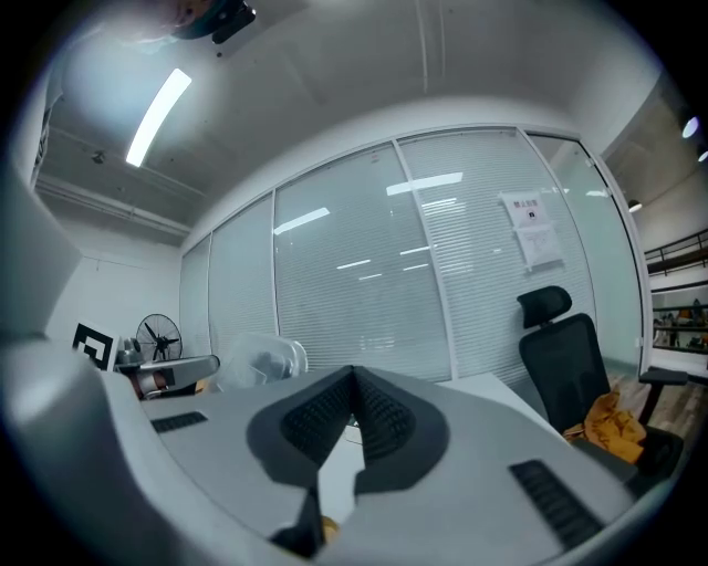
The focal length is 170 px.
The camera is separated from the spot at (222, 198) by 1.701 metres.
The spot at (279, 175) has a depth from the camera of 1.377 metres.
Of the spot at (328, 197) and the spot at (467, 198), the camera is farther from the spot at (328, 197).
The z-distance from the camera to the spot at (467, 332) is 0.767 metres.
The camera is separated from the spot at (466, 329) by 0.770 metres.
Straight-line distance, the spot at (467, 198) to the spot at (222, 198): 2.646 metres.
